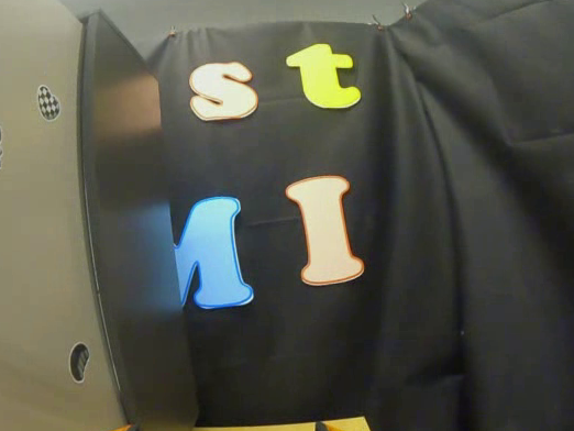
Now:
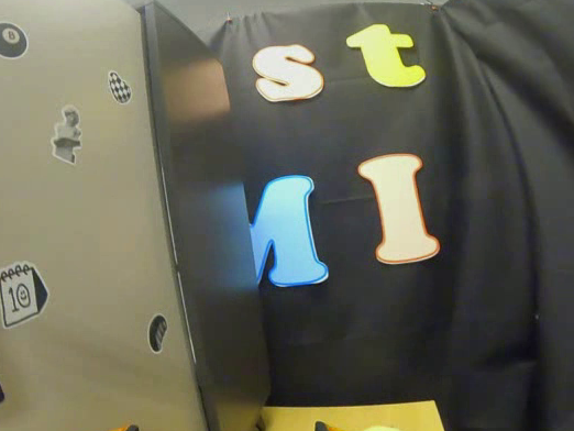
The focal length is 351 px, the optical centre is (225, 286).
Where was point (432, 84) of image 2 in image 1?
[367, 105]
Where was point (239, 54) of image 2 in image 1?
[176, 70]
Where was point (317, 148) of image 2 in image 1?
[245, 169]
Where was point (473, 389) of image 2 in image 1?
[403, 404]
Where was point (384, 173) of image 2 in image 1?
[311, 195]
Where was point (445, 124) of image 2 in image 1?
[376, 146]
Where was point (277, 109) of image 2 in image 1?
[209, 128]
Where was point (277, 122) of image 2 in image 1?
[207, 142]
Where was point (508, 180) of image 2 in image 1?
[438, 201]
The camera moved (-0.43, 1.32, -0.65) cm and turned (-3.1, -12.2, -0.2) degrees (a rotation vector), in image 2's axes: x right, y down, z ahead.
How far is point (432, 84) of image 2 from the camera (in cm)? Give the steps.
Match in image 1: (367, 105)
Lens distortion: too large to triangulate
Estimated depth ≈ 73.4 cm
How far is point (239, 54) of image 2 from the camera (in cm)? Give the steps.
Match in image 1: (176, 70)
Lens distortion: too large to triangulate
Estimated depth ≈ 90.9 cm
